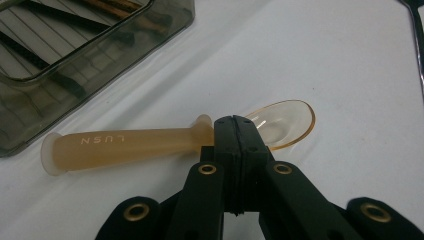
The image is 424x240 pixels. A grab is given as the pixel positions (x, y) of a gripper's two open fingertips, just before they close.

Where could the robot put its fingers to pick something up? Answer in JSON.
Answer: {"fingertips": [[136, 113], [139, 183]]}

